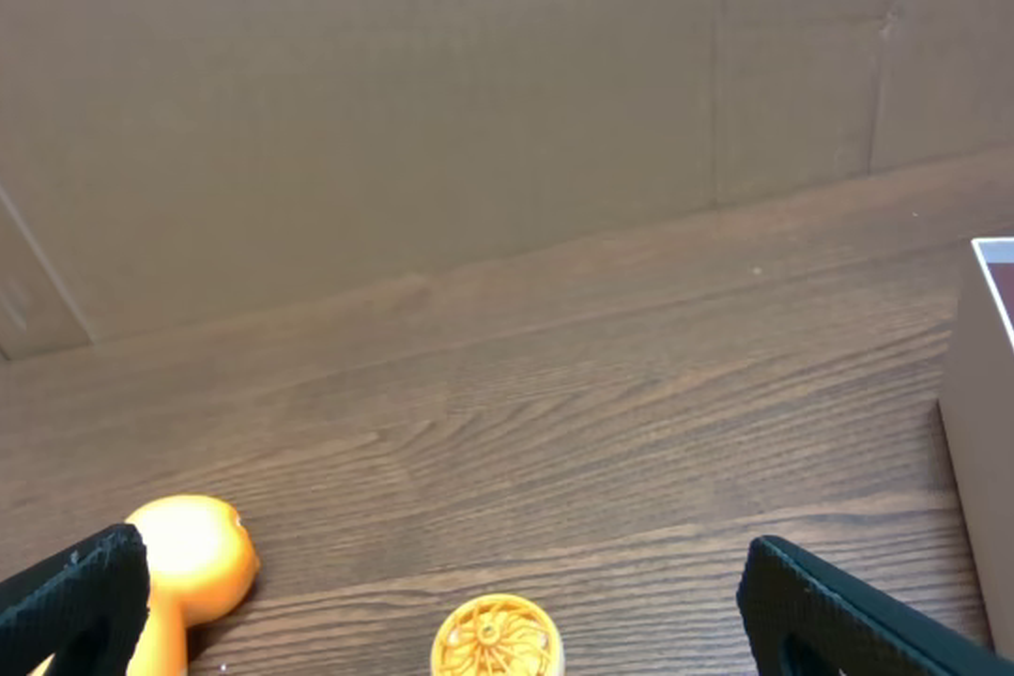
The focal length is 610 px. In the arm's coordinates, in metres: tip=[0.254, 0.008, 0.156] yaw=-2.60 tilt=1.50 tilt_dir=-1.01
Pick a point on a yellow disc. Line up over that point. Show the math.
Yellow disc: at (498, 635)
Going straight down, the gripper lands: below the image
Gap right in the image ≈ -0.012 m
Gap up in the image ≈ 0.082 m
Image right, in the arm's axes = (cos(yaw), sin(yaw)) = (cos(-2.60), sin(-2.60)) = (-0.857, -0.516)
Image up, in the arm's axes = (-sin(yaw), cos(yaw)) = (0.516, -0.857)
Move = gap right * image right + gap up * image up = -0.012 * (-0.857, -0.516) + 0.082 * (0.516, -0.857) = (0.053, -0.064) m
Goal = tip + move = (0.254, 0.008) + (0.053, -0.064) = (0.307, -0.056) m
Length of the move = sqrt(0.053^2 + (-0.064)^2) = 0.083 m
Already lined up (within 0.02 m)? 0.083 >= 0.02, so no
